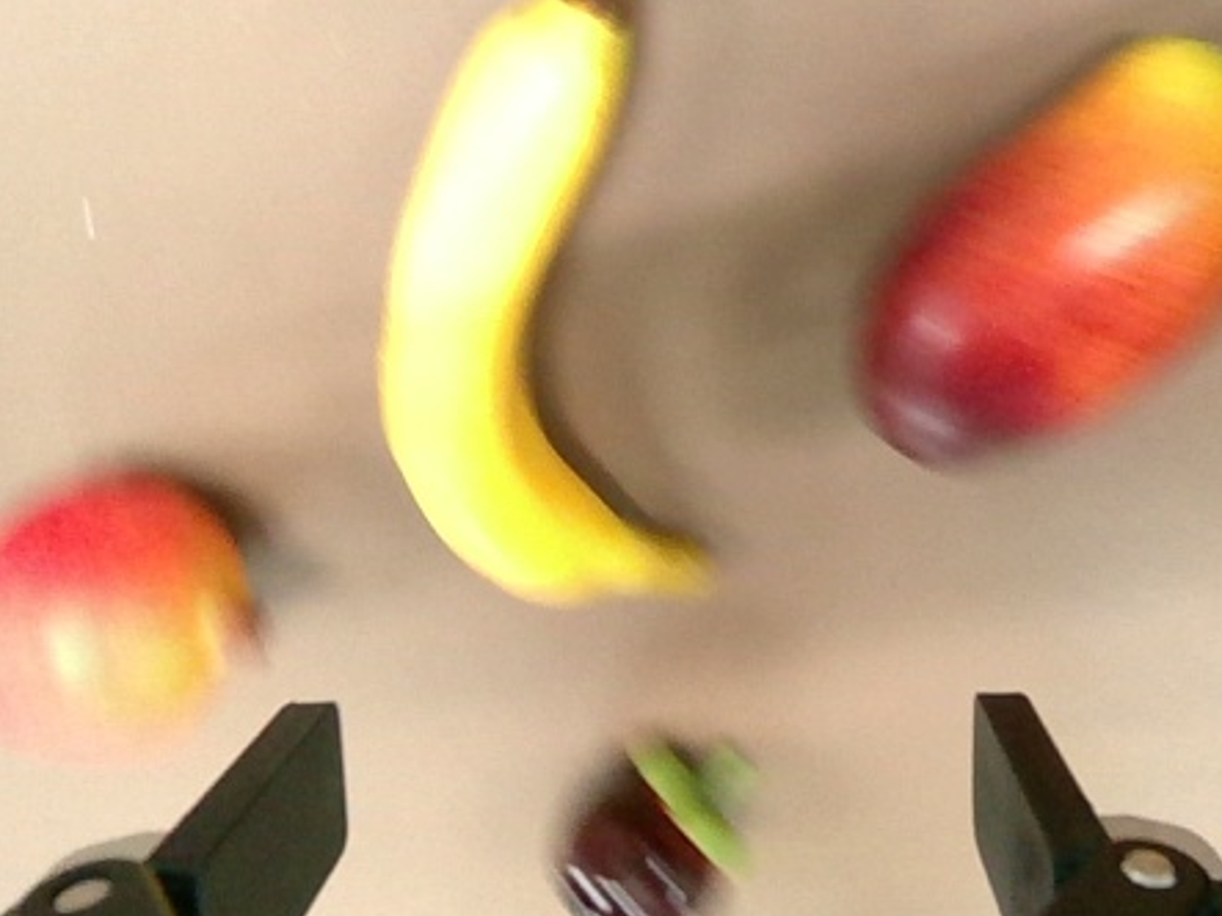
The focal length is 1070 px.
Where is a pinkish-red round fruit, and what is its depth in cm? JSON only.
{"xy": [97, 611], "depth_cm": 29.8}
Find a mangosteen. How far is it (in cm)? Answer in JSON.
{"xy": [657, 848], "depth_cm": 35.7}
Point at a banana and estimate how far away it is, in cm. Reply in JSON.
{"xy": [497, 321], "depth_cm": 27.7}
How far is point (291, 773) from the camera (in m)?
0.132
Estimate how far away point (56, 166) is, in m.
0.297
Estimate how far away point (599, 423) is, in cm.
32.8
